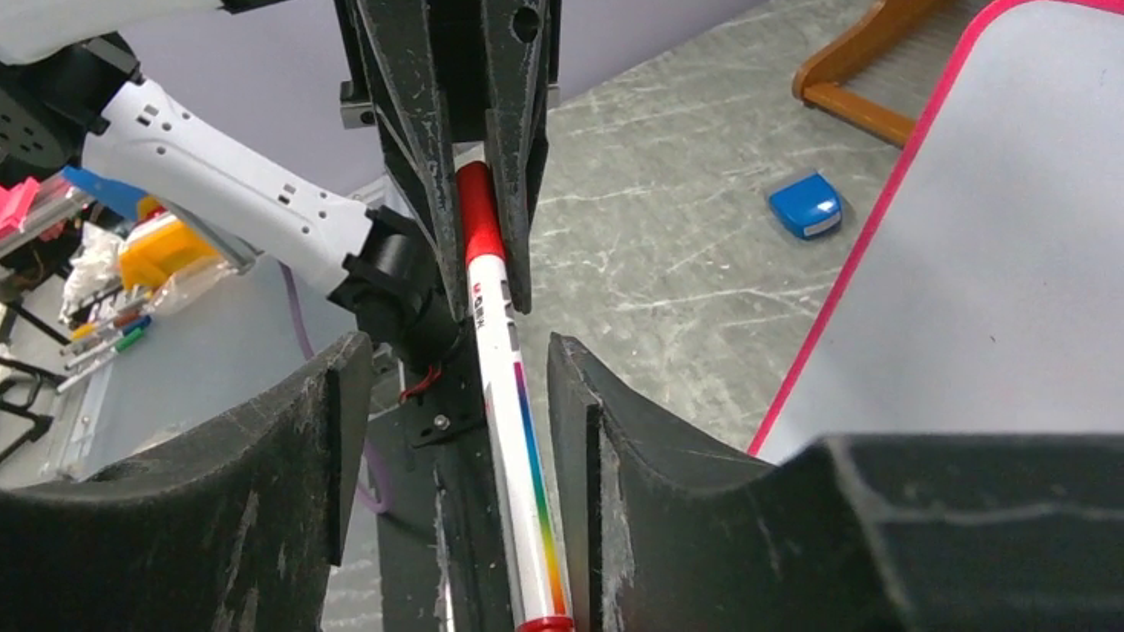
What's the grasp width for the blue eraser at (x=801, y=196)?
46 mm

Pick the nearer of the blue eraser at (x=801, y=196) and the red cap at (x=472, y=176).
The red cap

